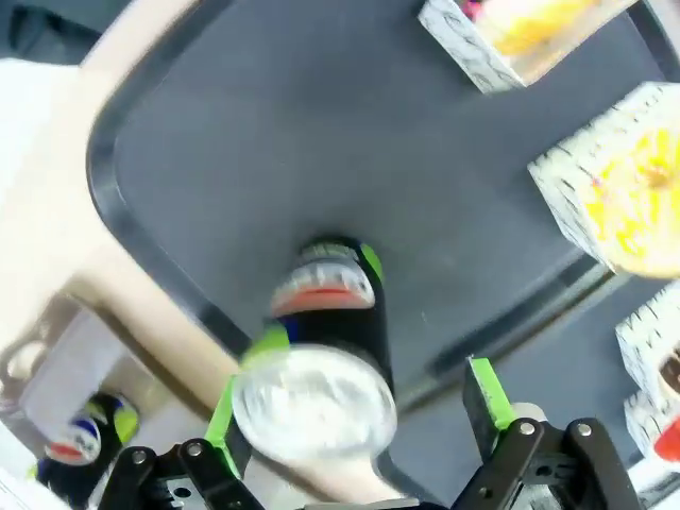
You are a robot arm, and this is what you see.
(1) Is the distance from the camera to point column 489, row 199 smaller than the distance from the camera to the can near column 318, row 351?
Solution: No
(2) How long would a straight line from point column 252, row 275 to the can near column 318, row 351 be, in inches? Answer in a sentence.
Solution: A straight line from point column 252, row 275 to the can near column 318, row 351 would be 5.1 inches long.
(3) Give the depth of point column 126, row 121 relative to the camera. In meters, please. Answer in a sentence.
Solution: The camera sees point column 126, row 121 at a depth of 0.184 meters.
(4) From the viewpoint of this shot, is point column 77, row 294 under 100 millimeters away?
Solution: No
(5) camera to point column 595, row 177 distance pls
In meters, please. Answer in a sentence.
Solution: The camera is separated from point column 595, row 177 by 0.144 meters.
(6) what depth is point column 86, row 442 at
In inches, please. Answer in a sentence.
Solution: Point column 86, row 442 has a depth from the camera of 8.3 inches.
